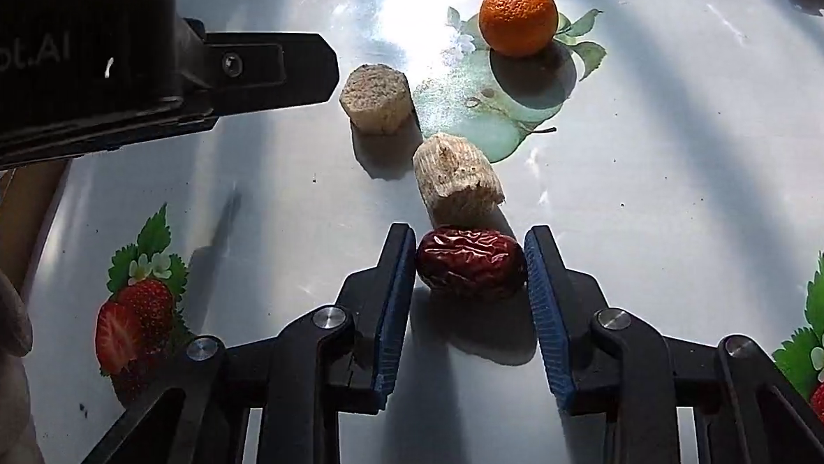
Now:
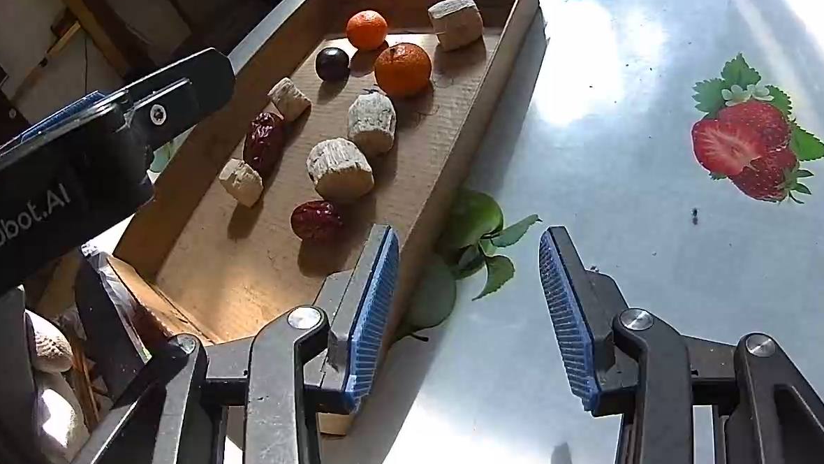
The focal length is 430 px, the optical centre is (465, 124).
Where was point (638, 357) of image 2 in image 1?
on the gripper
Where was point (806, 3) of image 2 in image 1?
hidden
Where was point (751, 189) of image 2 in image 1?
[121, 394]
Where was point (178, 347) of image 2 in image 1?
on the gripper
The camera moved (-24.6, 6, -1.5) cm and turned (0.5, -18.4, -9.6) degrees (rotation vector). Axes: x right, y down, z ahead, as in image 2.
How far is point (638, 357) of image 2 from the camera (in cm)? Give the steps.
In image 1: it moves with the camera, so can't triangulate
Depth ≈ 6.8 cm
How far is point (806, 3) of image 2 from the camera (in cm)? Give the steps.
In image 1: hidden, so can't triangulate
Depth ≈ 22.0 cm
